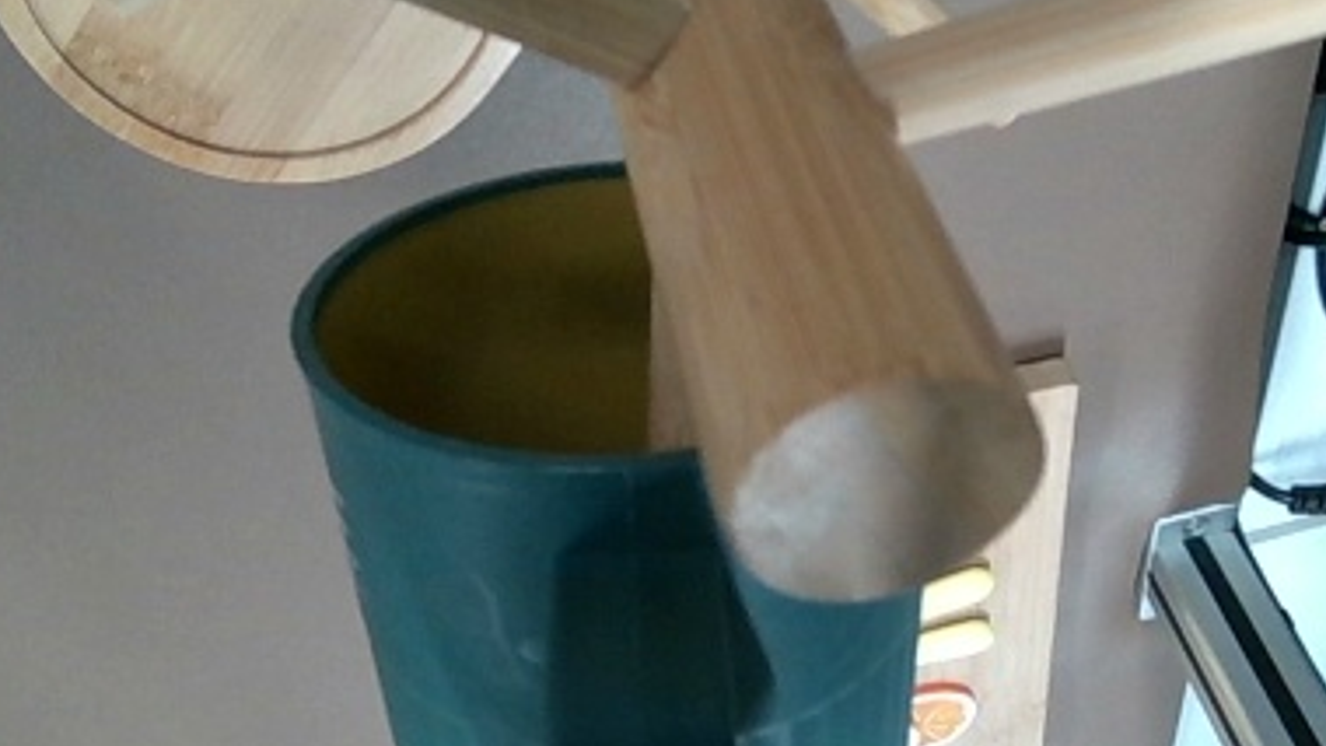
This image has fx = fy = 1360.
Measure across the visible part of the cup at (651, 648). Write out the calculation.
Actual size ≈ 5.5 cm
Edge pixels: (391, 714), (836, 602)
Size in the image = √((836 - 391)² + (714 - 602)²) = 459 px
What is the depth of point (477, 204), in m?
0.195
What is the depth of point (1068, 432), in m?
0.538
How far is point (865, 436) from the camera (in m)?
0.093
